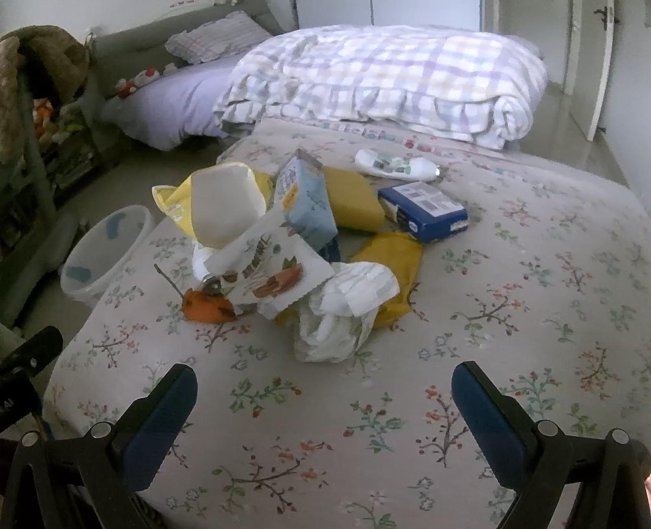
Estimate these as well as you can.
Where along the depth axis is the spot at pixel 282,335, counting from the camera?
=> 24.1 cm
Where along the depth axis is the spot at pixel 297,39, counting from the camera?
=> 53.7 cm
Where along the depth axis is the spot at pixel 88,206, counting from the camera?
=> 110.2 cm
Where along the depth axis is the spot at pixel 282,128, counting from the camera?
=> 51.3 cm
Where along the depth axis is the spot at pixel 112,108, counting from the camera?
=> 108.8 cm
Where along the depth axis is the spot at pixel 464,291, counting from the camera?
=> 25.5 cm
